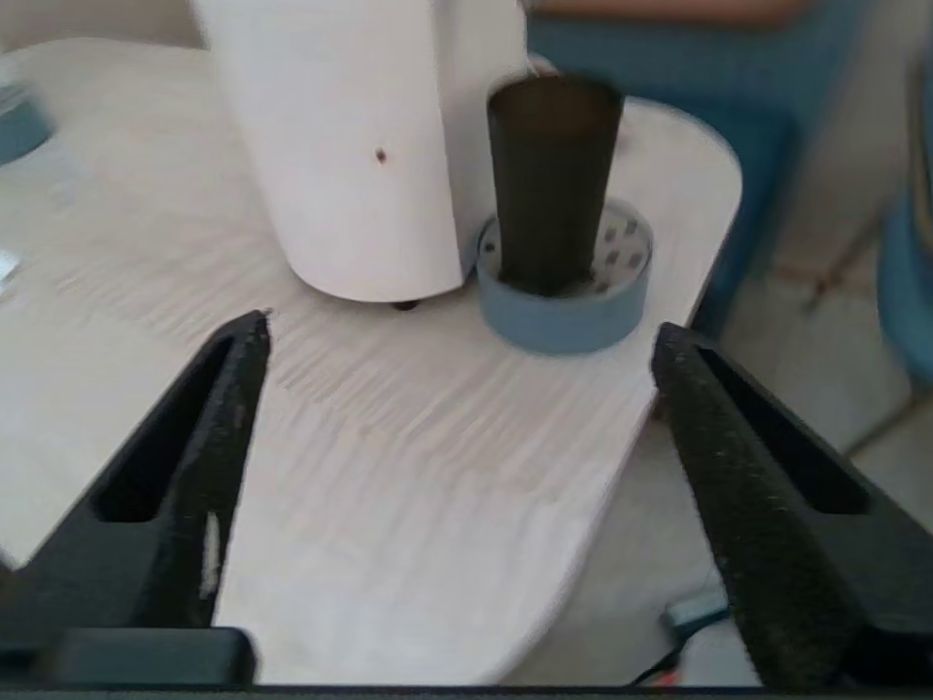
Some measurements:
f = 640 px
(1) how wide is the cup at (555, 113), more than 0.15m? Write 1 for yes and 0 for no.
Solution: 0
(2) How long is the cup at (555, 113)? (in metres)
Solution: 0.14m.
